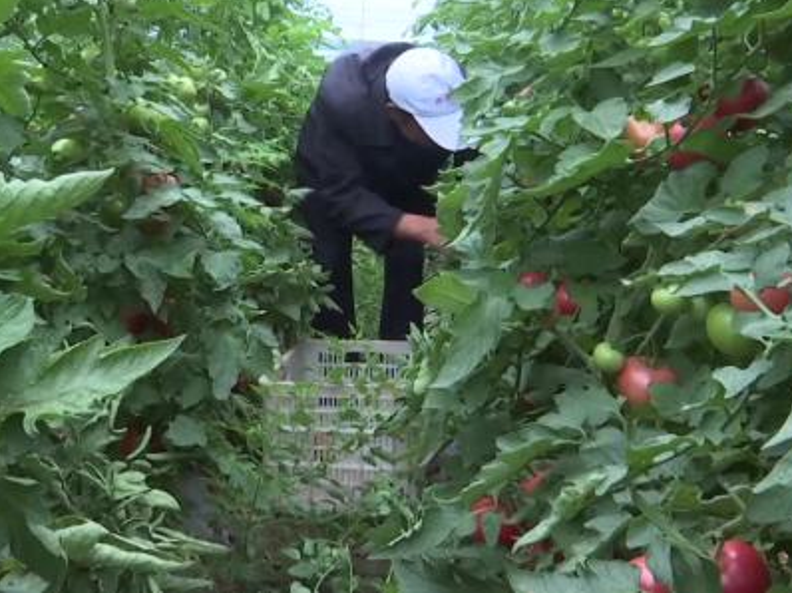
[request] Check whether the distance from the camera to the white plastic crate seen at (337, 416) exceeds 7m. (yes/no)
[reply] no
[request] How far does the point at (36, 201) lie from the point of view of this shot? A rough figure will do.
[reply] The distance from the camera to the point at (36, 201) is 2.6m.
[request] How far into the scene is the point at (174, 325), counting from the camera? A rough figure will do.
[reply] The point at (174, 325) sits 4.1m from the camera.
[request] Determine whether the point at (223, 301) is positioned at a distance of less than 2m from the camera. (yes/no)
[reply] no
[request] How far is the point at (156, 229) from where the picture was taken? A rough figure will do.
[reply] The estimated depth of the point at (156, 229) from the camera is 4.0m.
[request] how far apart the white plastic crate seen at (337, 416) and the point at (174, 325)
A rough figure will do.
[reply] The actual distance between the white plastic crate seen at (337, 416) and the point at (174, 325) is close to 0.6m.
